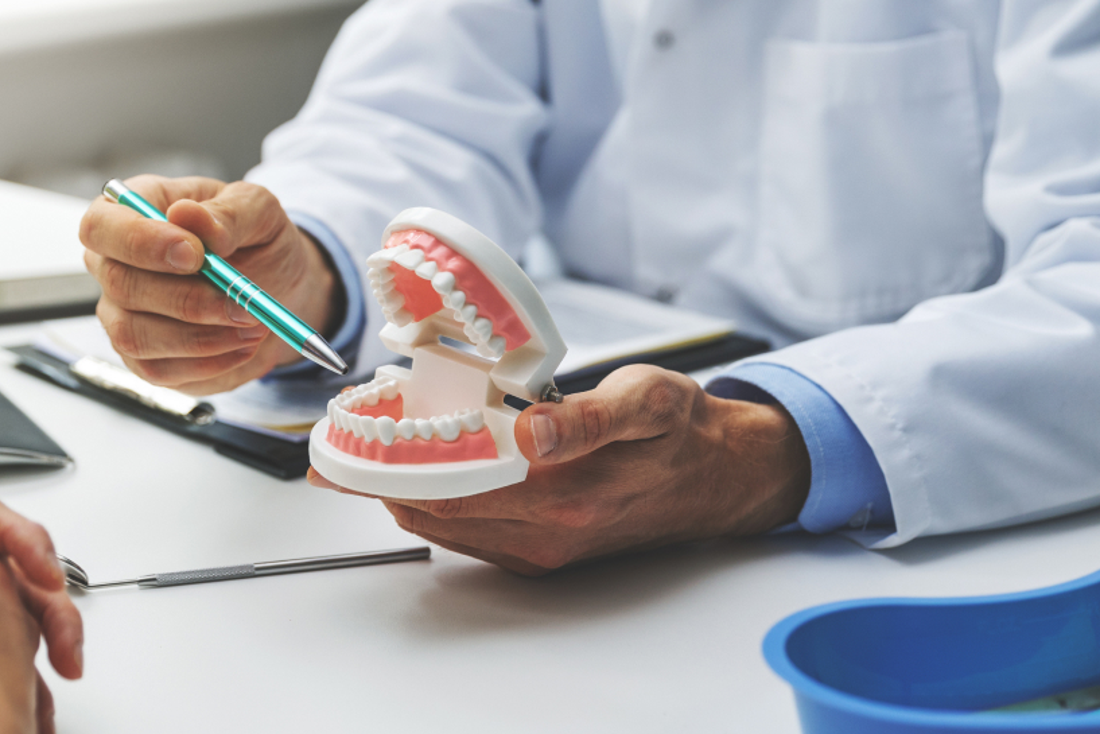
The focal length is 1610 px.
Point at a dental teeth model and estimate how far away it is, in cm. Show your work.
Pixel: (440, 381)
Edge pixels: (404, 494), (479, 235)
Size in the image = √((479 − 404)² + (494 − 235)²) = 270 px
Actual size ≈ 10.0 cm
Distance from the camera = focal length × actual size ÷ size in the image = 1610 × 10.0 ÷ 270 = 59.6 cm
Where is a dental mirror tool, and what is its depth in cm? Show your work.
Pixel: (245, 569)
Edge pixels: (66, 582), (427, 555)
Size in the image = √((427 − 66)² + (582 − 555)²) = 362 px
Actual size ≈ 14.6 cm
Distance from the camera = focal length × actual size ÷ size in the image = 1610 × 14.6 ÷ 362 = 64.9 cm
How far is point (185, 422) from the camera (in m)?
0.810
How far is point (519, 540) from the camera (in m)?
0.631
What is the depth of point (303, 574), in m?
0.658
